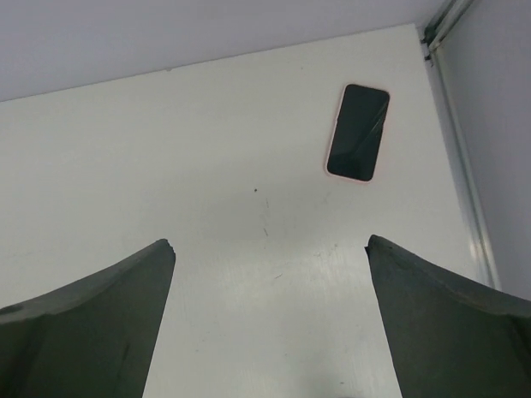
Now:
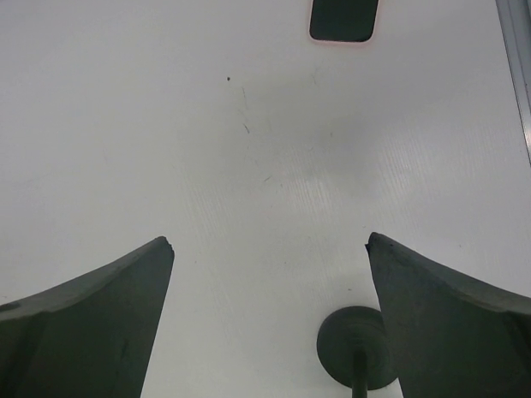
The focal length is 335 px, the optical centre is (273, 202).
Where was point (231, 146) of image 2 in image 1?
[250, 245]
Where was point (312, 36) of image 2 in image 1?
[328, 170]
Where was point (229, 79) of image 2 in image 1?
[256, 190]
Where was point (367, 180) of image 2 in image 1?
[362, 286]
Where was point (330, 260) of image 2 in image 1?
[326, 354]
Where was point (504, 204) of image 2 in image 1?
hidden
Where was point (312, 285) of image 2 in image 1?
[308, 378]
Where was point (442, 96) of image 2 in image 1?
[419, 228]
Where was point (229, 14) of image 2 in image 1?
[263, 142]
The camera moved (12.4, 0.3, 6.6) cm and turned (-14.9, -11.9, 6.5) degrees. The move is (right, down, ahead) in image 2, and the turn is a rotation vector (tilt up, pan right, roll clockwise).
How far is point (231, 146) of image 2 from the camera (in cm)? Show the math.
Match in image 1: (250, 245)
Lens distortion: small
Corrected for the turn = (250, 245) rotated by (14.9, 11.9, -6.5) degrees = (320, 156)
Parallax in x = 320 − 231 = 89 px
Pixels from centre = 320 − 273 = 47 px
Depth = (focal length × move right − pixels from centre × move ahead) ÷ parallax = (335 × 12.4 − 47 × 6.6) ÷ 89 = (4154 − 310.2) ÷ 89 = 3843.8 ÷ 89 = 43.2 cm
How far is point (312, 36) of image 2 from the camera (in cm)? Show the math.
Match in image 1: (328, 170)
Lens distortion: small
Corrected for the turn = (328, 170) rotated by (14.9, 11.9, -6.5) degrees = (400, 61)
Parallax in x = 400 − 312 = 88 px
Pixels from centre = 400 − 273 = 127 px
Depth = (focal length × move right − pixels from centre × move ahead) ÷ parallax = (335 × 12.4 − 127 × 6.6) ÷ 88 = (4154 − 838.2) ÷ 88 = 3315.8 ÷ 88 = 37.7 cm
